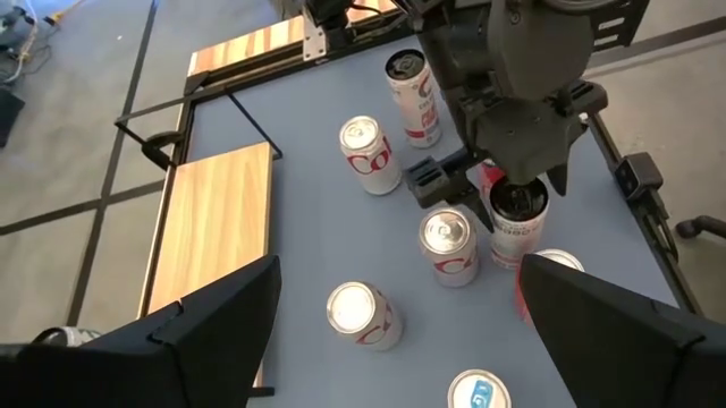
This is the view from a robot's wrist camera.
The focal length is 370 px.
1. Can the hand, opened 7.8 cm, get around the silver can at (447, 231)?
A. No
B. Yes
B. Yes
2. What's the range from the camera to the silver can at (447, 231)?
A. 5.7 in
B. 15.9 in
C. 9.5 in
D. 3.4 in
B. 15.9 in
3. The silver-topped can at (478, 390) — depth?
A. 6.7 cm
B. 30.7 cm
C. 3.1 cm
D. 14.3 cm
B. 30.7 cm
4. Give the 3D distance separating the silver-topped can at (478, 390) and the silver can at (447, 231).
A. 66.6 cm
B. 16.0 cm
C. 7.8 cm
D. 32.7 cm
B. 16.0 cm
